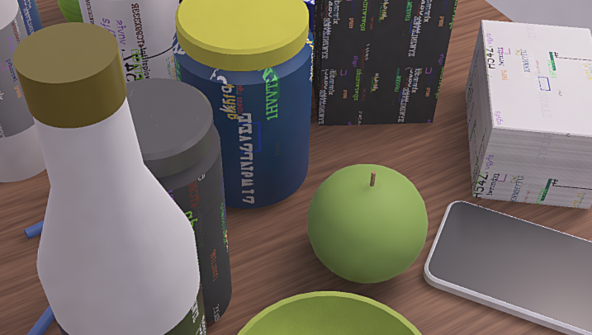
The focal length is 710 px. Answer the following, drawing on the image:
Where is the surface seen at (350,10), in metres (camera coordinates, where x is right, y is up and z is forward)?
(0.035, 0.102, 0.463)

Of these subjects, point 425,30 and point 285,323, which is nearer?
point 285,323

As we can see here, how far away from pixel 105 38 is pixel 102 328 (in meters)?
0.109

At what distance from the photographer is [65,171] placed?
0.225 meters

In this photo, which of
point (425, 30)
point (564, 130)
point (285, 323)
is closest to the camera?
point (285, 323)

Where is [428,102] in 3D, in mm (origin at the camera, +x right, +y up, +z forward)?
(97, 47, 524)

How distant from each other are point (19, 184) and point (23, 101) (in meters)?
0.064

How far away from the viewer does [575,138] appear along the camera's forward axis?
43.8 cm

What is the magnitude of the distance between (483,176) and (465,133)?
0.069 metres

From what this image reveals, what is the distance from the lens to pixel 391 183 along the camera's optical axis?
405mm

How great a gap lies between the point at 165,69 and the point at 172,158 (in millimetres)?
224

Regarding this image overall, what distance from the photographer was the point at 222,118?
16.28 inches

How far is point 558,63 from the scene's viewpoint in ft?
1.593

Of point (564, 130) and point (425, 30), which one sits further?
point (425, 30)

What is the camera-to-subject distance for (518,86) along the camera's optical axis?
468 millimetres

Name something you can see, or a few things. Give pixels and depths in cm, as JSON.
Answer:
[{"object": "jar", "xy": [251, 82], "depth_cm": 39.5}, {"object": "bottle", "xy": [107, 213], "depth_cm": 23.8}, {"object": "box", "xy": [538, 115], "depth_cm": 44.7}]

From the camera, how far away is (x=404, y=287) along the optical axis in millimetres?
433

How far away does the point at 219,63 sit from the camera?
0.390 m
